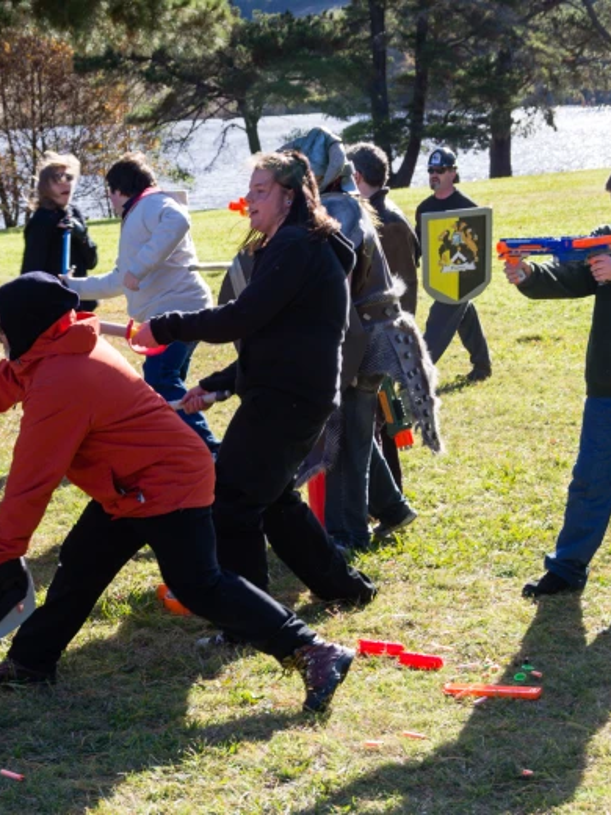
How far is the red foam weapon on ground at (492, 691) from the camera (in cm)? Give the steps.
Edge pixels: (442, 689), (542, 692)
Actual size ≈ 37.6 cm
Apparent size = √((542 − 442)² + (692 − 689)²) = 100 px
Focal length ≈ 1250 px
Depth = focal length × actual size ÷ apparent size = 1250 × 37.6 ÷ 100 = 470.0 cm
